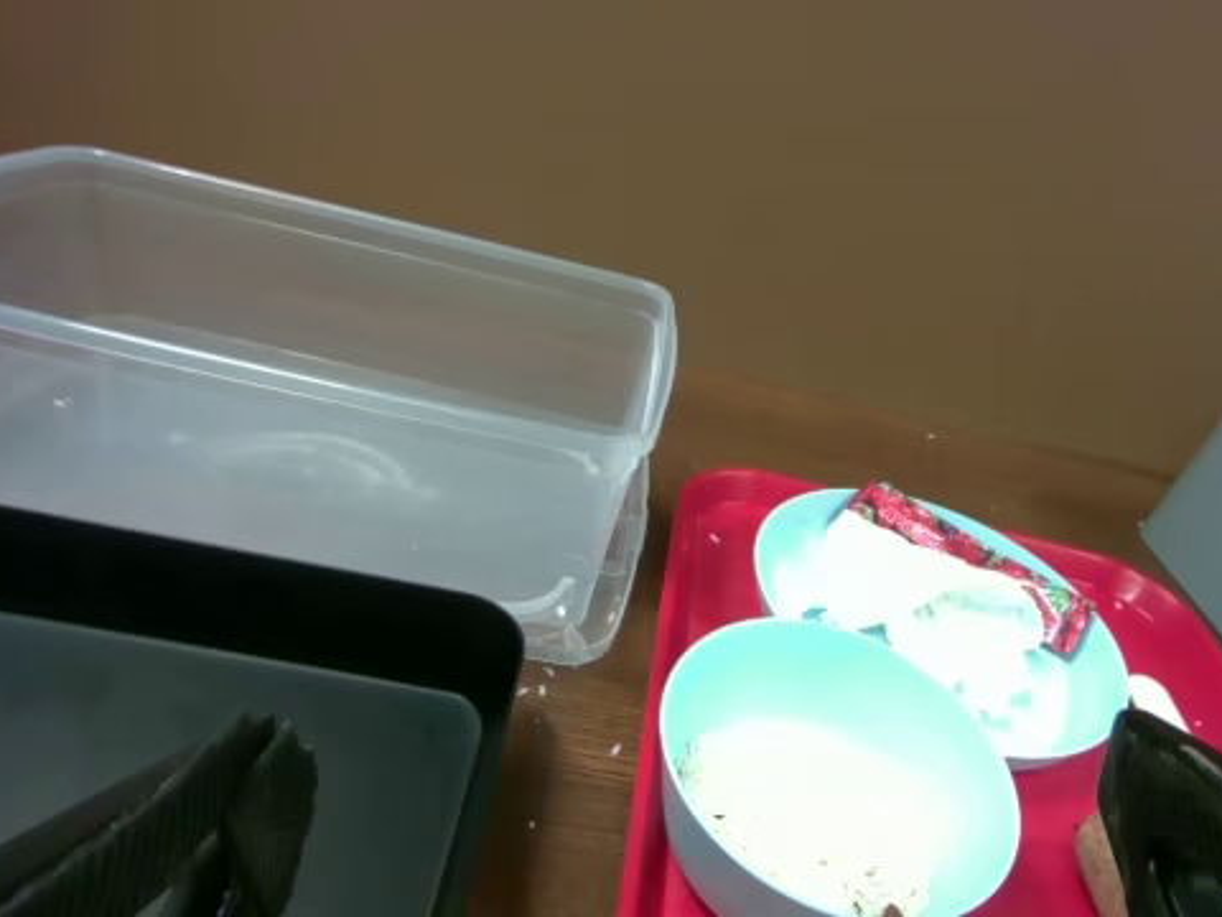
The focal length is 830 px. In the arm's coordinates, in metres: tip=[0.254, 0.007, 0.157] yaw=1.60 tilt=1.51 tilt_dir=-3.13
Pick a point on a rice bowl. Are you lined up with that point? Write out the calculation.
Rice bowl: at (731, 689)
Going straight down, the gripper lands: below the image
Error right in the image ≈ 0.047 m
Error up in the image ≈ 0.158 m
Image right, in the arm's axes = (cos(yaw), sin(yaw)) = (cos(1.60), sin(1.60)) = (-0.029, 1.000)
Image up, in the arm's axes = (-sin(yaw), cos(yaw)) = (-1.000, -0.029)
Move = error right · image right + error up · image up = 0.047 · (-0.029, 1.000) + 0.158 · (-1.000, -0.029) = (-0.159, 0.042) m
New position = tip + move = (0.254, 0.007) + (-0.159, 0.042) = (0.095, 0.049) m
Distance to move = √((-0.159)² + 0.042²) = 0.164 m
Lined up (within 0.02 m)? 0.164 ≥ 0.02, so no
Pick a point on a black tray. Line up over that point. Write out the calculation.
Black tray: at (148, 714)
Going straight down, the gripper lands: below the image
Error right in the image ≈ -0.143 m
Error up in the image ≈ 0.125 m
Image right, in the arm's axes = (cos(yaw), sin(yaw)) = (cos(1.60), sin(1.60)) = (-0.029, 1.000)
Image up, in the arm's axes = (-sin(yaw), cos(yaw)) = (-1.000, -0.029)
Move = error right · image right + error up · image up = -0.143 · (-0.029, 1.000) + 0.125 · (-1.000, -0.029) = (-0.121, -0.147) m
New position = tip + move = (0.254, 0.007) + (-0.121, -0.147) = (0.133, -0.140) m
Distance to move = √((-0.121)² + (-0.147)²) = 0.190 m
Lined up already (within 0.02 m)? 0.190 ≥ 0.02, so no
